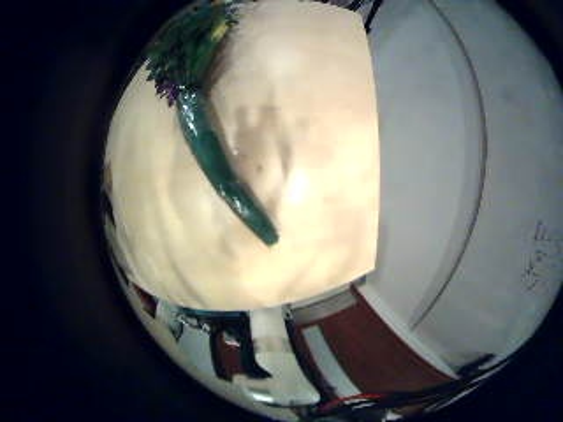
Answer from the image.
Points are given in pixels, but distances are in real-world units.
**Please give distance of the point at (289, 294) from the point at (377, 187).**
About 323 mm.

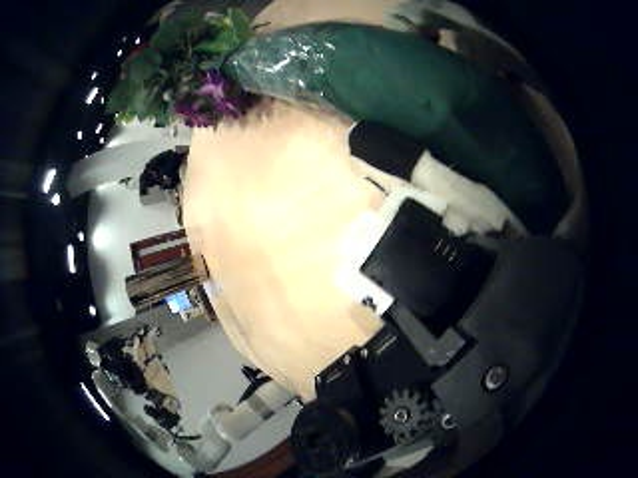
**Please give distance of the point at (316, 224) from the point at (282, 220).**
About 37 mm.

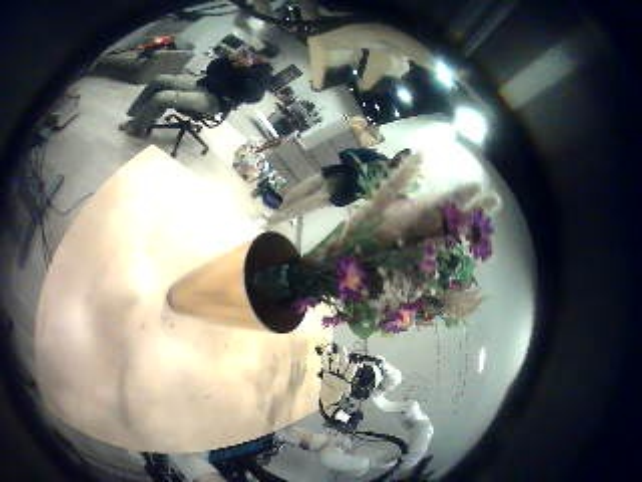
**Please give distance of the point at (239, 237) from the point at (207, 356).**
About 345 mm.

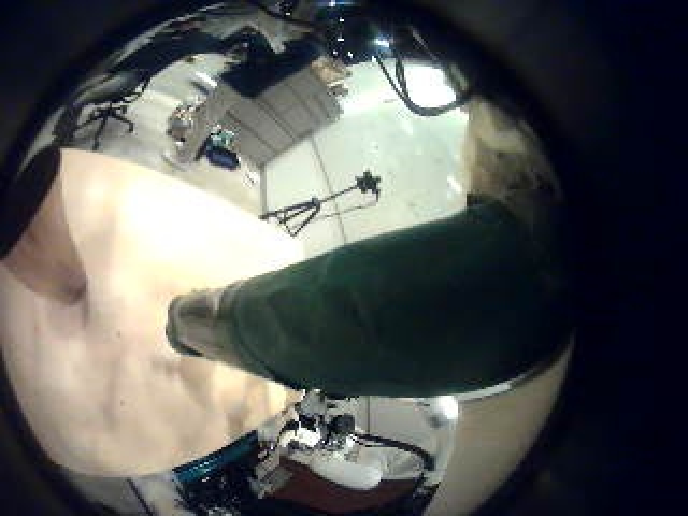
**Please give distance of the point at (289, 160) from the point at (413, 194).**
About 1472 mm.

